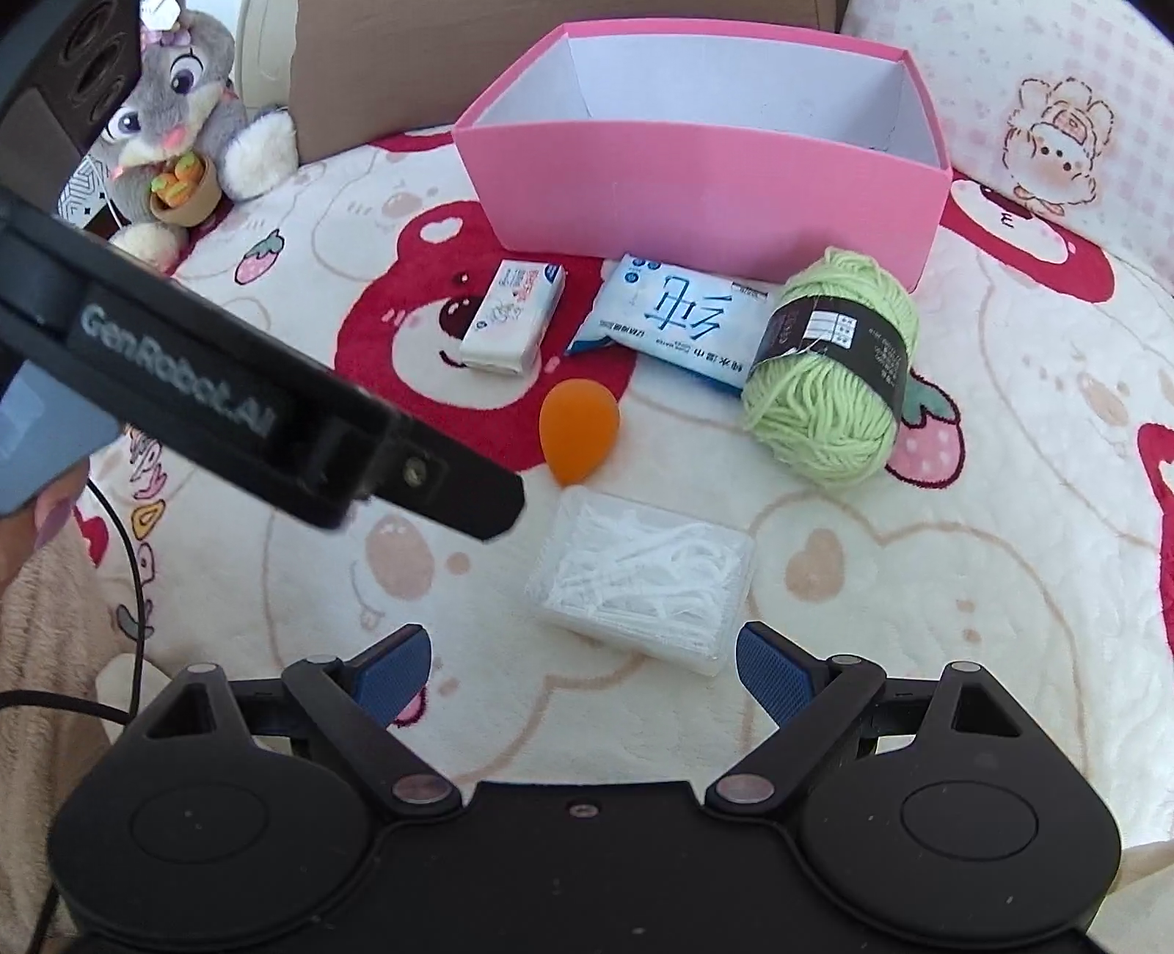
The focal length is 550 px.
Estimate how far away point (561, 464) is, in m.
0.270
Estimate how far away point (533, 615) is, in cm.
24.9
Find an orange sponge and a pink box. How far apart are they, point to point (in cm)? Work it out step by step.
Orange sponge: at (578, 431), depth: about 26.6 cm
Pink box: at (704, 197), depth: about 26.7 cm
Gap in the image plane: about 15.4 cm
Depth gap = 26.7 - 26.6 = 0.1 cm
Distance = sqrt(gap in the image plane^2 + depth gap^2) = sqrt(15.4^2 + 0.1^2) = 15.4 cm
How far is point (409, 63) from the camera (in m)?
0.409
